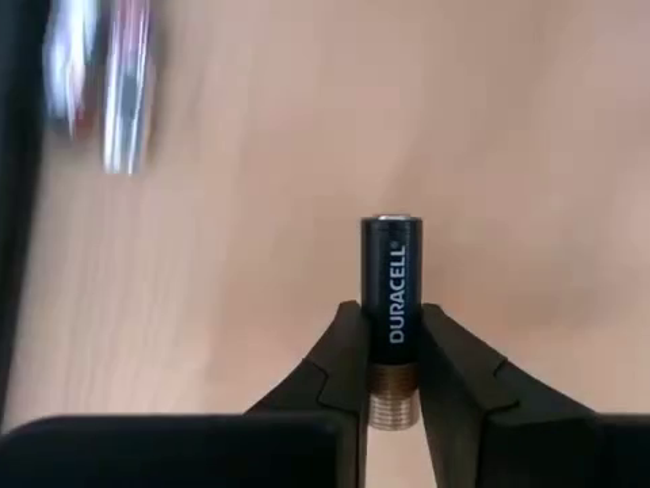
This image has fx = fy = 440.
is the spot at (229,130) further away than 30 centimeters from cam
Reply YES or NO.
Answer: NO.
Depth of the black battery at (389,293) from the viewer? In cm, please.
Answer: The black battery at (389,293) sits about 9.2 centimeters away.
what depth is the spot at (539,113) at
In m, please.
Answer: Around 0.132 meters.
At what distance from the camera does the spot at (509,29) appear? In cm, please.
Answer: 13.2 centimeters or so.
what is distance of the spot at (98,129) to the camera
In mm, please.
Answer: It's about 142 millimeters away.
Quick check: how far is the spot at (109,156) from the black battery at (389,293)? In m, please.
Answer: Around 0.103 meters, point to point.
